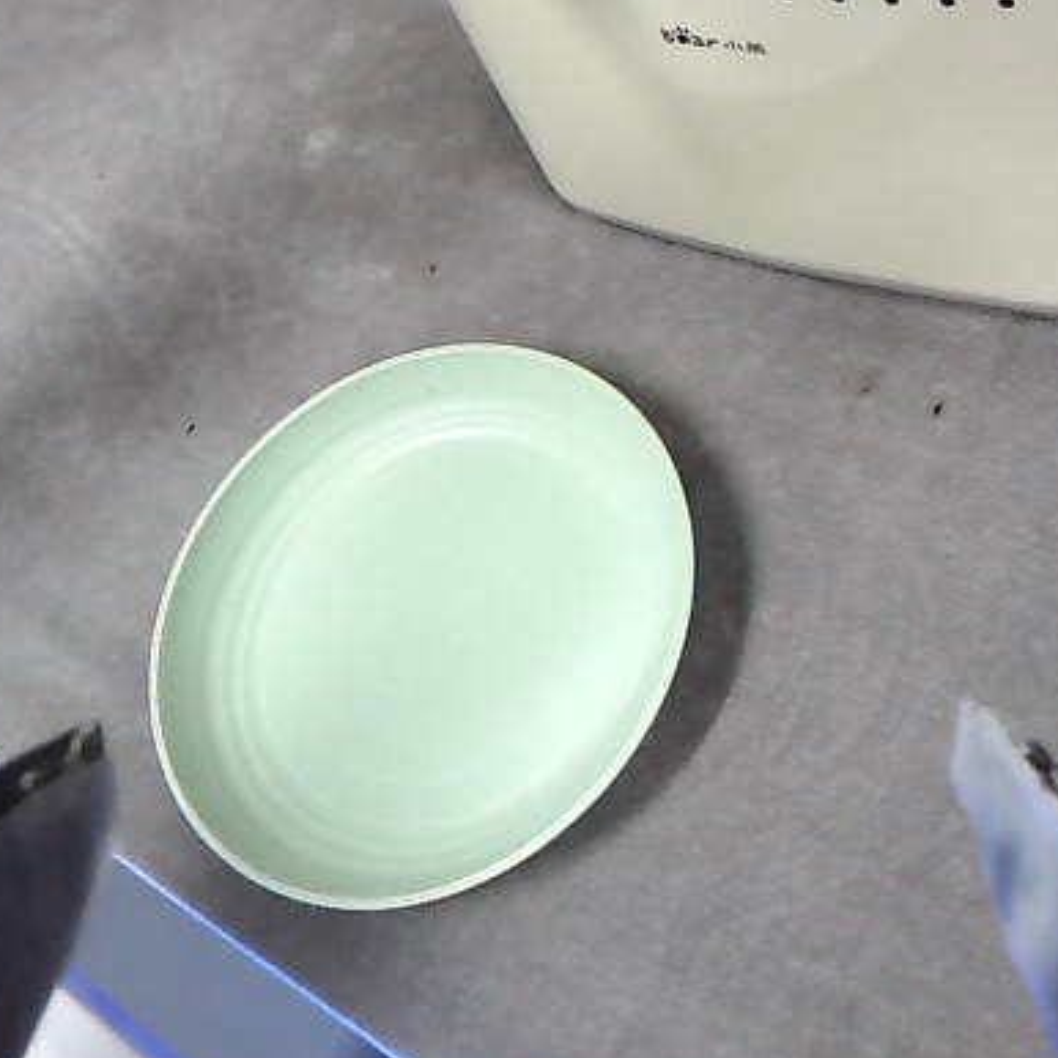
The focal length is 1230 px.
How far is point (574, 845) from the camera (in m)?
0.379
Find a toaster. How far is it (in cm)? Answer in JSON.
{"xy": [1007, 86], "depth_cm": 30.1}
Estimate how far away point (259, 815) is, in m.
0.415
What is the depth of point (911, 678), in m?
0.361
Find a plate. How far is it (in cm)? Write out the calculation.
Location: (428, 598)
Edges: (205, 841), (635, 411)
Apparent size = √((635 − 205)² + (841 − 411)²) = 608 px
Physical size ≈ 19.7 cm
Depth = focal length × physical size / apparent size = 1230 × 19.7 / 608 = 39.9 cm
